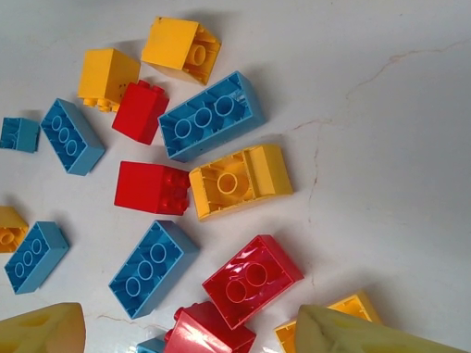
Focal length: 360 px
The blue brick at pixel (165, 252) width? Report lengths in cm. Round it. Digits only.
4

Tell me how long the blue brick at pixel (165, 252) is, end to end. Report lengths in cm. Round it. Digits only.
7

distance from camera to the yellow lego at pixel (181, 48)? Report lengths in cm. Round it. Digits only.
23

